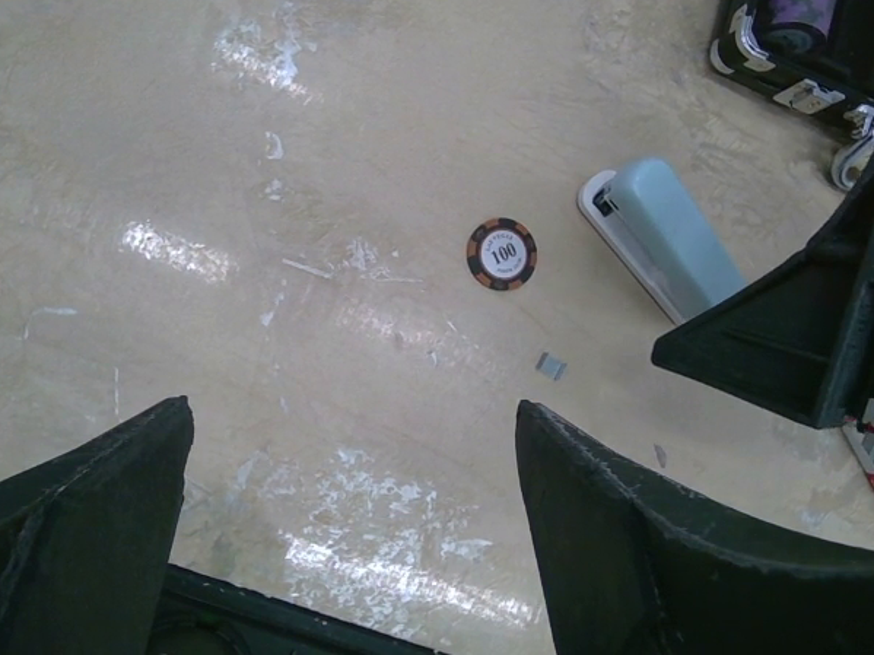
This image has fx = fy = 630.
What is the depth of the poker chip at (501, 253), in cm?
34.6
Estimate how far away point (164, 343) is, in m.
0.308
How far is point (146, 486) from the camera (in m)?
0.118
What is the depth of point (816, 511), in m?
0.380
